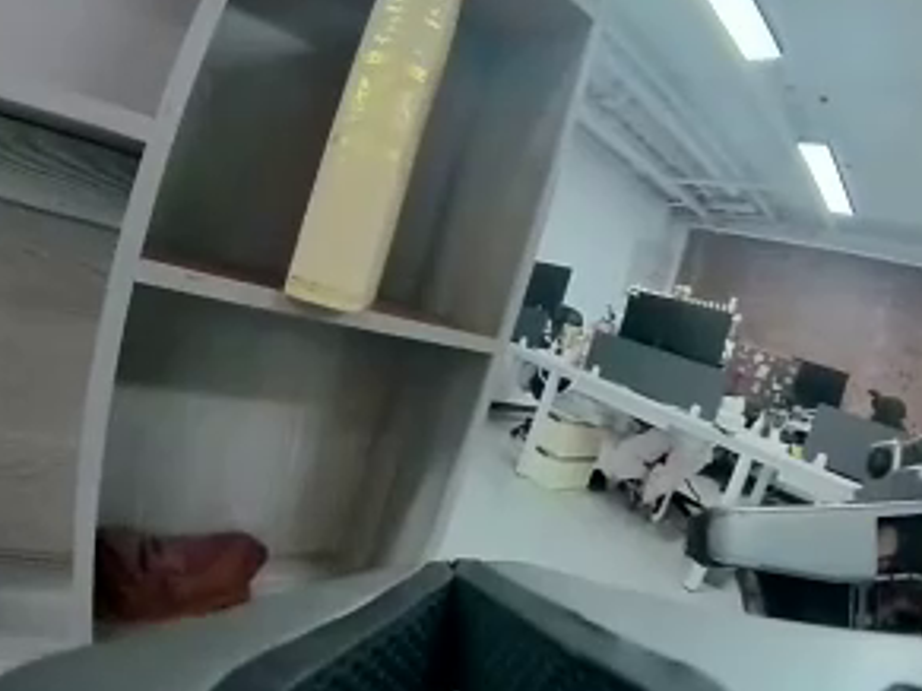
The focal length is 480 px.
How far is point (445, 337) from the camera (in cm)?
33.3
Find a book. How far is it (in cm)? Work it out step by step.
Location: (375, 125)
Opposite edges: (339, 106), (423, 131)
Span in pixels = sqrt((423 - 339)^2 + (131 - 106)^2) = 88 px
True span ≈ 4.8 cm
Depth = focal length * true span / span in pixels = 480 * 4.8 / 88 = 26.2 cm
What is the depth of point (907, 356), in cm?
340.8
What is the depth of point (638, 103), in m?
3.505
